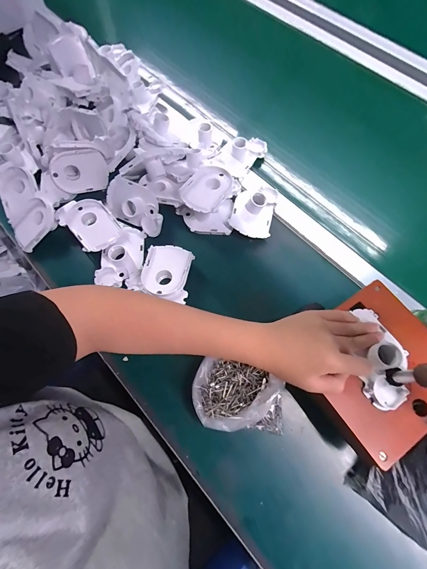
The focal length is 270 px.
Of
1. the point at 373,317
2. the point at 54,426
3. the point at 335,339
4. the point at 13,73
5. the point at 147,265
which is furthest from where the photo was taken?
the point at 13,73

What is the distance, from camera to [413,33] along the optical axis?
107.1cm

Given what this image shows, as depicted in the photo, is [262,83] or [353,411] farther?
[262,83]

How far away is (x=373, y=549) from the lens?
0.31 metres

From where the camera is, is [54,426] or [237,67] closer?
[54,426]

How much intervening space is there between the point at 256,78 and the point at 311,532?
1.68 meters

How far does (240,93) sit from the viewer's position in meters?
1.46

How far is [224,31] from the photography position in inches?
48.38

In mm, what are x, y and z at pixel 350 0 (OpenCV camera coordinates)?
(523, -1086, 1044)

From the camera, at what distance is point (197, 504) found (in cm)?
46.9

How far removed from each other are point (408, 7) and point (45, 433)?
1615mm

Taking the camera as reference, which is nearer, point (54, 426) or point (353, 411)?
point (54, 426)

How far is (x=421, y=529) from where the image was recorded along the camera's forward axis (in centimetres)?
29.2

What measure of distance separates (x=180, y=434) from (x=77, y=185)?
41.9cm

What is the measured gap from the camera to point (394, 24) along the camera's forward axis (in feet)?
3.46

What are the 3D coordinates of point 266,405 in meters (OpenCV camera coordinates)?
(0.062, 0.140, 0.318)

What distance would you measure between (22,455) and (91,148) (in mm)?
423

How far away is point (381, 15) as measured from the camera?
1.04 meters

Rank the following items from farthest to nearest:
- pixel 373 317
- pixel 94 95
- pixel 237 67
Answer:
pixel 237 67, pixel 94 95, pixel 373 317

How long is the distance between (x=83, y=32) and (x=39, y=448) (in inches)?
28.61

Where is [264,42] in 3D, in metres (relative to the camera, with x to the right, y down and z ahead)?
(0.227, -1.078, 1.218)

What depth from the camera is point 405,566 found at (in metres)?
0.30

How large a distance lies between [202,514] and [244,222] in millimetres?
492
